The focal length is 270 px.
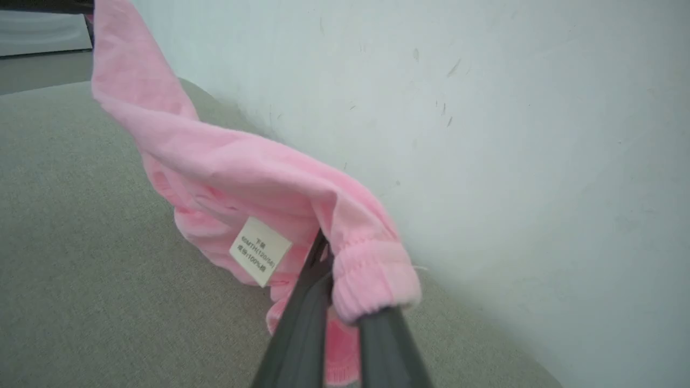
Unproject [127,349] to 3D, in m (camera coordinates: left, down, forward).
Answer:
(0.207, 0.150, 0.244)

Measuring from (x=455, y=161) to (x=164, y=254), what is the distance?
1.346 feet

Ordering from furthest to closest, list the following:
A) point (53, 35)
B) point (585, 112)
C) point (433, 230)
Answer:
point (53, 35) → point (433, 230) → point (585, 112)

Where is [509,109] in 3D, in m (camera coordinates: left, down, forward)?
(-0.204, -0.103, 0.324)

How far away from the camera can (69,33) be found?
3.819ft

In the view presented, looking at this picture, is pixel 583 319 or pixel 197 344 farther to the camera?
pixel 583 319

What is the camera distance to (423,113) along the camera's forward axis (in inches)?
15.54

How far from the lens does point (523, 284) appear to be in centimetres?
43.5

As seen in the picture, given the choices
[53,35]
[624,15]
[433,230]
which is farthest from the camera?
[53,35]

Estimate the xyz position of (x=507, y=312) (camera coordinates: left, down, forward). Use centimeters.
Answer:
(-30.0, 21.9, 47.8)

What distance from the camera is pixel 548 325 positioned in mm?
442

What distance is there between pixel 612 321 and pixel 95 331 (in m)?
0.66

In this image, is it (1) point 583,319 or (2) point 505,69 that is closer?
(2) point 505,69

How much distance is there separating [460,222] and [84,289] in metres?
0.51

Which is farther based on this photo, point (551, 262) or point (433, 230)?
point (433, 230)

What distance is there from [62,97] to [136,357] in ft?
1.70

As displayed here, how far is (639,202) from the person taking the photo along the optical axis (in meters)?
0.28

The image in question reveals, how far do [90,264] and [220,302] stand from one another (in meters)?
0.15

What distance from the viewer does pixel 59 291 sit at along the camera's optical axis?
262mm

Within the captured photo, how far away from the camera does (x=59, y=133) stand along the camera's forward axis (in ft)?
1.32

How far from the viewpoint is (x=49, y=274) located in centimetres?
27.0

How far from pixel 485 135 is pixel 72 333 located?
0.51 metres

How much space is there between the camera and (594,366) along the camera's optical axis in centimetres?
41.9
